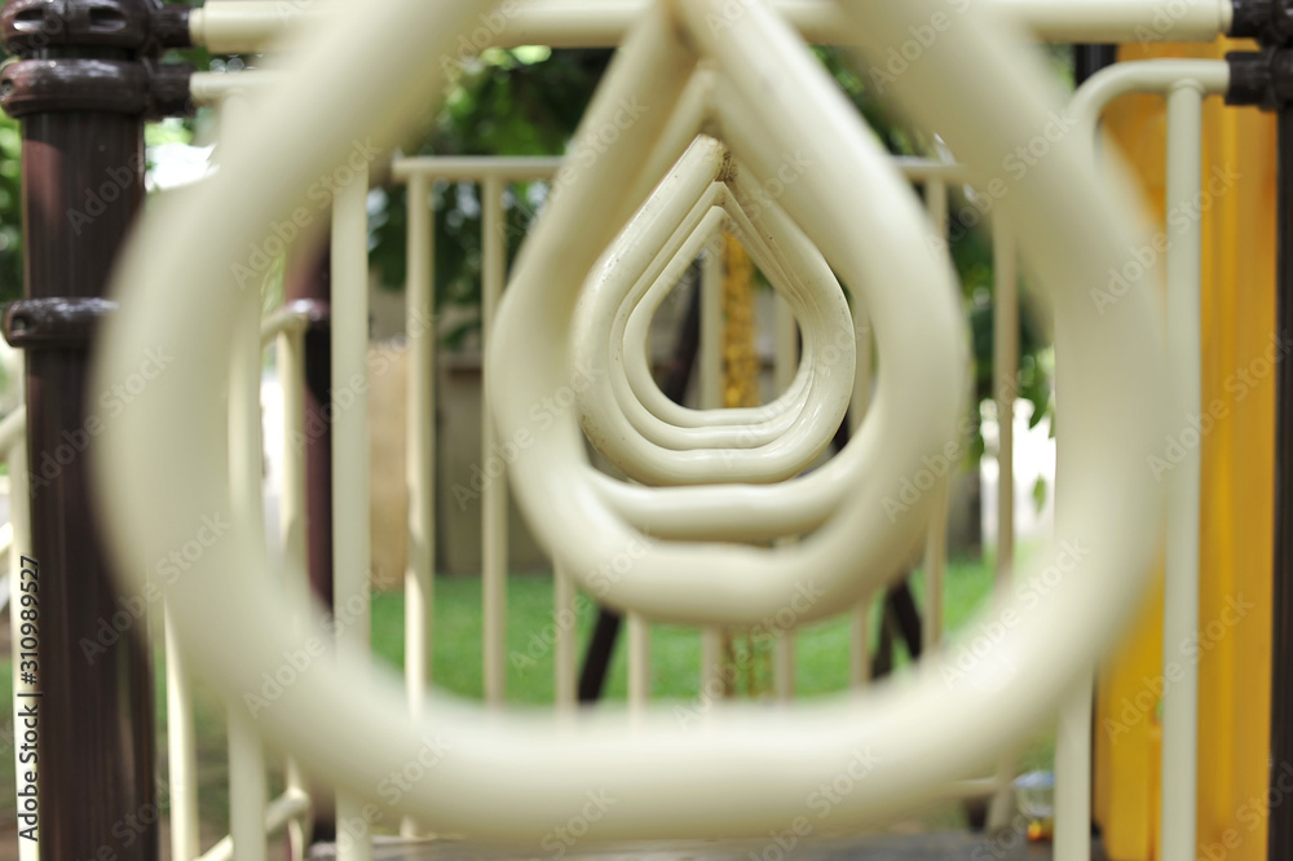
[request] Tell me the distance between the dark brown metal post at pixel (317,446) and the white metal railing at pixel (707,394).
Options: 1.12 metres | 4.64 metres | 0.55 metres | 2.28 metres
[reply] 0.55 metres
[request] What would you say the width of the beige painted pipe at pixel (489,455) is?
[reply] 0.03 metres
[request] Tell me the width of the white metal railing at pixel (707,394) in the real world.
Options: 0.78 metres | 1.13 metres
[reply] 0.78 metres
